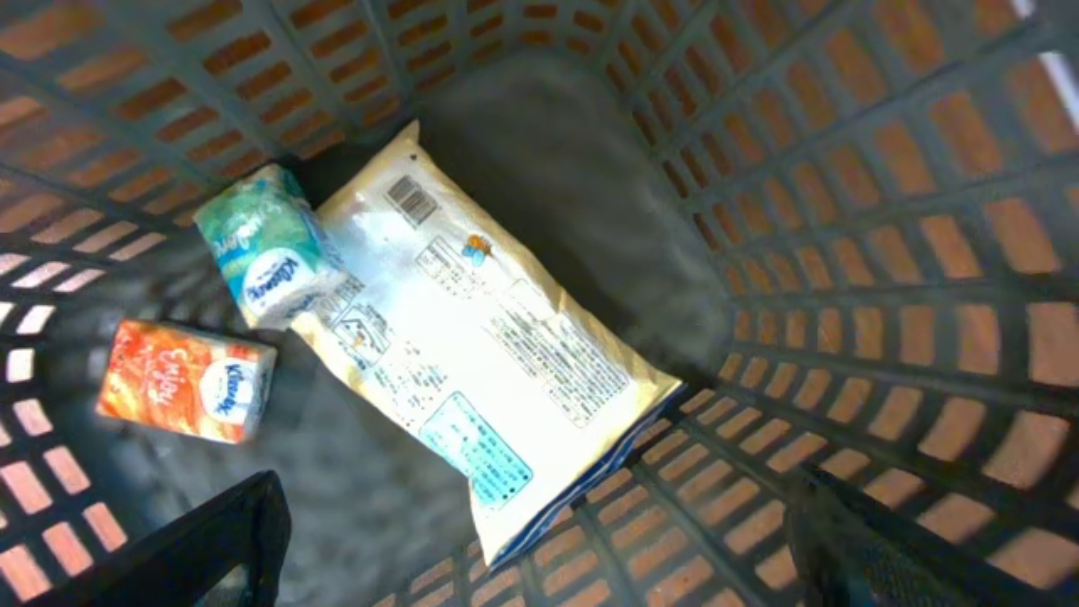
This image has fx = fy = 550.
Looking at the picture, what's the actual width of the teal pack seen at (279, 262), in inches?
About 2.0 inches
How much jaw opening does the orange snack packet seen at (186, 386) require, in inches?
About 2.1 inches
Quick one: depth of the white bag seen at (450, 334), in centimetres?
About 29.1 centimetres
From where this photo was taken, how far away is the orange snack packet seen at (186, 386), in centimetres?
About 28.3 centimetres
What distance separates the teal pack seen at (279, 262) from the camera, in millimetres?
About 256 millimetres
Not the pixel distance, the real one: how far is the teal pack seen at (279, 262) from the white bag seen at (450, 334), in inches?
About 3.6 inches
